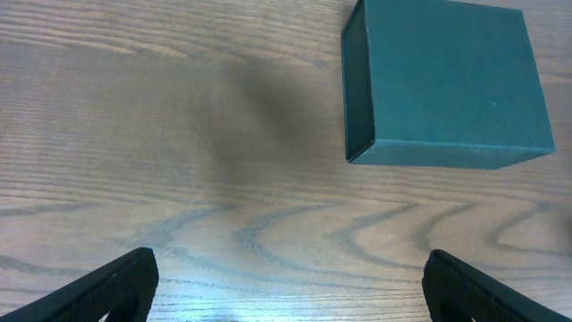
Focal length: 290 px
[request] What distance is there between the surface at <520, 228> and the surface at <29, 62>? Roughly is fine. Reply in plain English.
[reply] Around 623 mm.
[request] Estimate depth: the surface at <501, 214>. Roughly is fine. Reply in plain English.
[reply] That's 368 mm.
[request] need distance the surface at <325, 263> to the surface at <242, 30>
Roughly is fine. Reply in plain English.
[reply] About 305 mm apart.
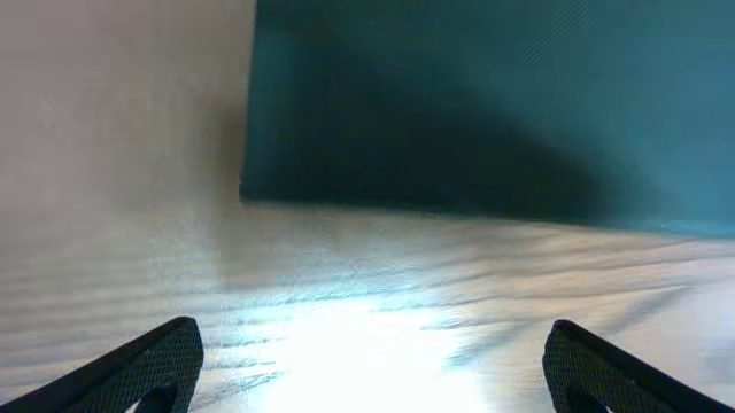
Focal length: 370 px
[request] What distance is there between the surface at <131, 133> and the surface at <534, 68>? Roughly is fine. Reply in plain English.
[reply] Around 178 mm.
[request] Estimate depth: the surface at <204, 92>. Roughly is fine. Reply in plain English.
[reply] That's 156 mm.
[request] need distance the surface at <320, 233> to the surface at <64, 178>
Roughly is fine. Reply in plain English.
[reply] About 107 mm apart.
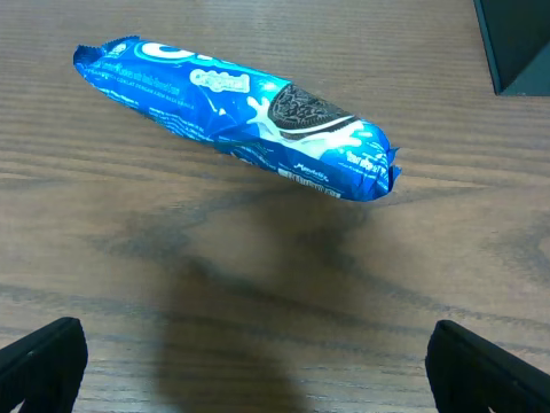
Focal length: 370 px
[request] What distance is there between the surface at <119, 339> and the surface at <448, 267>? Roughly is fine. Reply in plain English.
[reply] Around 177 mm.
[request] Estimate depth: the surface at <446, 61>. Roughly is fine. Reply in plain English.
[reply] That's 256 mm.
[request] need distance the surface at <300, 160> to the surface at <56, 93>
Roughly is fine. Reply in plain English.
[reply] About 170 mm apart.
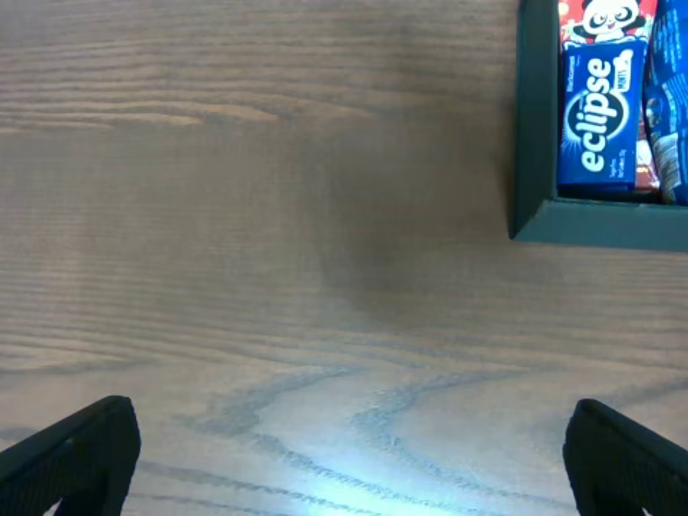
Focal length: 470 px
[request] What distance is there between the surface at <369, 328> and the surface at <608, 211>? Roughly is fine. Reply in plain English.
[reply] Around 156 mm.
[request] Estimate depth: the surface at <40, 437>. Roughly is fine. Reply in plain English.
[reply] That's 74 mm.
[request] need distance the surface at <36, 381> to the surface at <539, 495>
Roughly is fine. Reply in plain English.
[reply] About 346 mm apart.
